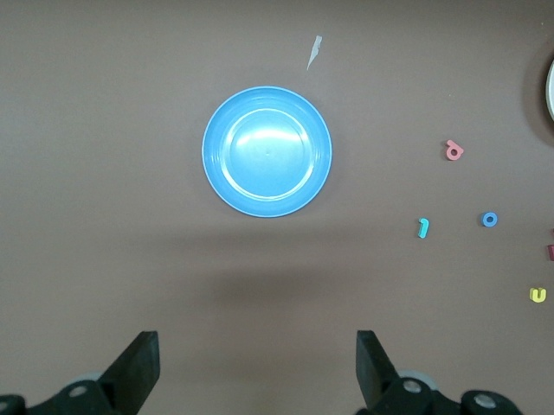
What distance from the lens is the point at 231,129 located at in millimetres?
519

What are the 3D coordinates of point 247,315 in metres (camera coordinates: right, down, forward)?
(-0.055, 0.175, 0.565)

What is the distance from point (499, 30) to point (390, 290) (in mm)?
450

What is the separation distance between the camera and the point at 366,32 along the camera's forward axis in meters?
0.518

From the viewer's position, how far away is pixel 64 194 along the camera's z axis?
53.0cm

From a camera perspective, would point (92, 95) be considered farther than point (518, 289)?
No

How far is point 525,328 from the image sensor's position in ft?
1.934

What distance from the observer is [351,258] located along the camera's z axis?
0.560 metres

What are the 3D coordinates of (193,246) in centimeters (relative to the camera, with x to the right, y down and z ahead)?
(-14.1, 5.8, 54.8)

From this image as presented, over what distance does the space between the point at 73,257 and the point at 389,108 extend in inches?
22.22

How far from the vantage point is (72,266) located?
1.785ft

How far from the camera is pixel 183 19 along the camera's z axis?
1.658 ft

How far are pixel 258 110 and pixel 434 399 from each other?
0.477m

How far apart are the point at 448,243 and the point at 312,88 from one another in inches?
13.51

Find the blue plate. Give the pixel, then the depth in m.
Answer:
[267,151], 0.528 m

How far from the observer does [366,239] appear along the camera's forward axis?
0.557 m

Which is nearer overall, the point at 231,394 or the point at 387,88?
the point at 387,88

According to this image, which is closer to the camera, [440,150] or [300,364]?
[440,150]
